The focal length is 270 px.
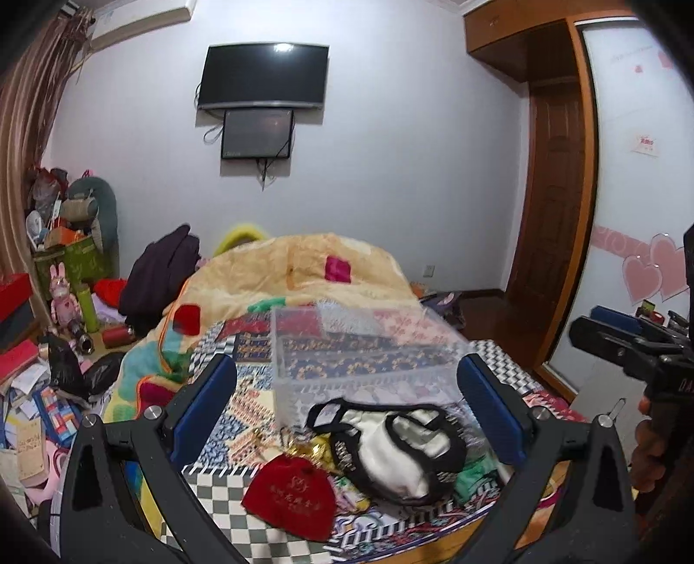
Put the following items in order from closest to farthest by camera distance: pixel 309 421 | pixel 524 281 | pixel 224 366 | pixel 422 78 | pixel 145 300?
1. pixel 224 366
2. pixel 309 421
3. pixel 145 300
4. pixel 422 78
5. pixel 524 281

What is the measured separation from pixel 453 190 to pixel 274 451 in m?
1.927

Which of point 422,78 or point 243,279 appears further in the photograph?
point 422,78

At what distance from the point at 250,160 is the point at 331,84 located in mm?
672

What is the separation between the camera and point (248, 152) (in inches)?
49.91

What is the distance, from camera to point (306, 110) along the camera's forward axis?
132.0 centimetres

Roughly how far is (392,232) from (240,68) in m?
1.429

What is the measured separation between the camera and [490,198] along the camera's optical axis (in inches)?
72.89

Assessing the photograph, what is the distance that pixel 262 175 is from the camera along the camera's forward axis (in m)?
1.406

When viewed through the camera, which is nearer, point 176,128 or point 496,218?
point 176,128

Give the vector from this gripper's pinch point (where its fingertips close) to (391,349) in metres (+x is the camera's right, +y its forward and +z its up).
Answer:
(0.073, 0.302, -0.082)

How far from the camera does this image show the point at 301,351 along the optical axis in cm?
39.8

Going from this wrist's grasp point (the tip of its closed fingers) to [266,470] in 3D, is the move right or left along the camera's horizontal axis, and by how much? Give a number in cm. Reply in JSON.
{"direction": "left", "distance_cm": 6.6}

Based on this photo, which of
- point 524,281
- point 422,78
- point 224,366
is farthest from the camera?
point 524,281

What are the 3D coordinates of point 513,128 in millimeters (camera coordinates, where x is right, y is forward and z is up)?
(1409, 1669, 1293)

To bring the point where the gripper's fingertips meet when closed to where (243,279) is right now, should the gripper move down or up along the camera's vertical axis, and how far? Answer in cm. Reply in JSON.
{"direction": "up", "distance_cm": 3.7}

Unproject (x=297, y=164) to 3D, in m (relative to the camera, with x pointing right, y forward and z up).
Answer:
(-0.293, 1.435, 0.677)

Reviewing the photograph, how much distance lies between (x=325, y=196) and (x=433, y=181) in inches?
30.11

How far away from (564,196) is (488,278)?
1007 mm

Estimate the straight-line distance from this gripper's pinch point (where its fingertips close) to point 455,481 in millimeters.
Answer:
144

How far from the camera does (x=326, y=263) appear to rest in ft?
2.668

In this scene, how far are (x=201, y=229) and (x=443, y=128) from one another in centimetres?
172.4

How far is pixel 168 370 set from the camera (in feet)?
1.487

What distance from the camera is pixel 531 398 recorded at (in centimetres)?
32.0

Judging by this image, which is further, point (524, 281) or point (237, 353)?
point (524, 281)

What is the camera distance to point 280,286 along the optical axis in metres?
0.746

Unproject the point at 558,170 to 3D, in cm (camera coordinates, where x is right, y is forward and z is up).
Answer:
(160.9, 142.8, 83.9)
